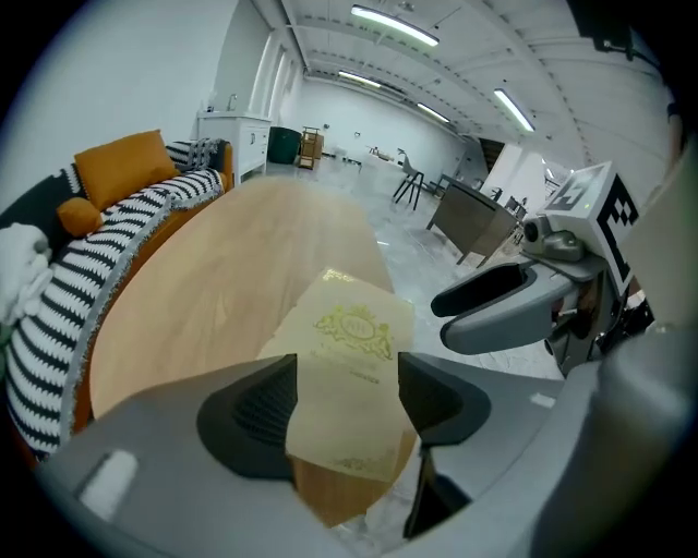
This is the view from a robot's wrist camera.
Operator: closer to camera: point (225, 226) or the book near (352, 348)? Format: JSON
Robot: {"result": "book near (352, 348)"}
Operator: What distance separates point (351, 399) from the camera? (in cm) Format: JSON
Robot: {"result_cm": 13.4}
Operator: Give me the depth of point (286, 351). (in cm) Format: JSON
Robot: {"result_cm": 15.2}
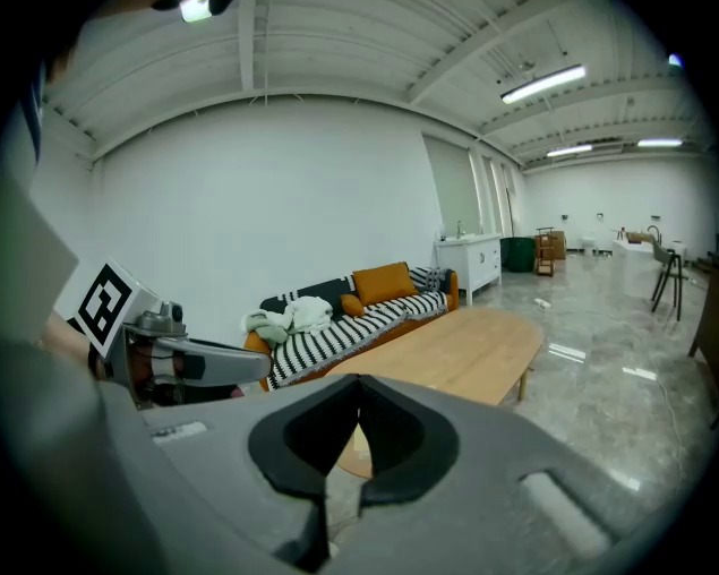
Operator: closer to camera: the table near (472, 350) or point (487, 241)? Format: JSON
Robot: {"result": "table near (472, 350)"}
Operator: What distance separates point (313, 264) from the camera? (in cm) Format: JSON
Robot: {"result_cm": 152.4}
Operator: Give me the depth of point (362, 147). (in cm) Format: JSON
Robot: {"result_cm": 155.7}
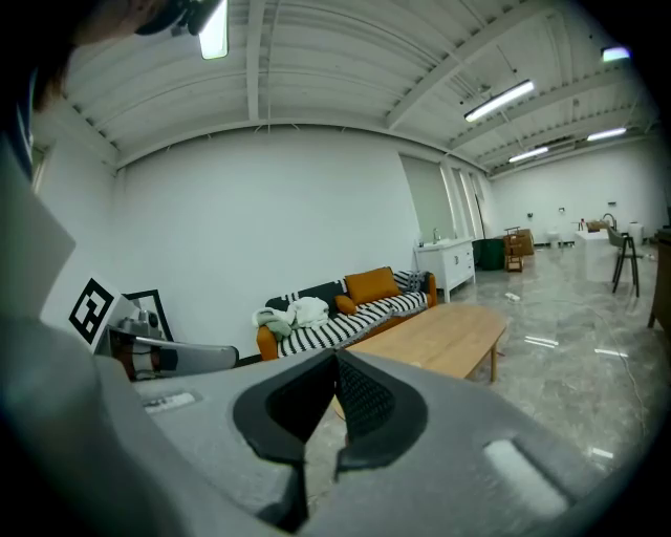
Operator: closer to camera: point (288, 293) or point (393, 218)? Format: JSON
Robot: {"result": "point (288, 293)"}
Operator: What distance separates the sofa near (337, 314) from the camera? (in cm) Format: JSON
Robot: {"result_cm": 146.1}
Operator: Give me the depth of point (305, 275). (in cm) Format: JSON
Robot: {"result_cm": 166.5}
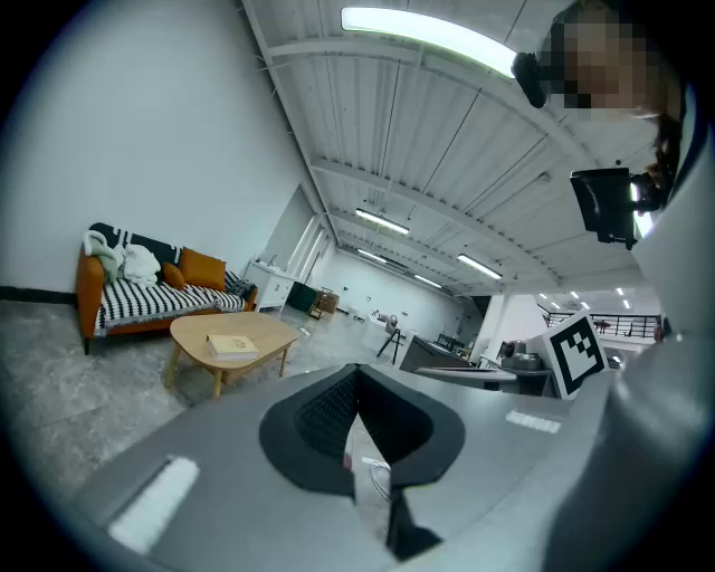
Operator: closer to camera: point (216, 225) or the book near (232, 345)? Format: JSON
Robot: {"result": "book near (232, 345)"}
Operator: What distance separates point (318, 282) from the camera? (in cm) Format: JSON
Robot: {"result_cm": 474.7}
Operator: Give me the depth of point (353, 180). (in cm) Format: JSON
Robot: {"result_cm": 250.3}
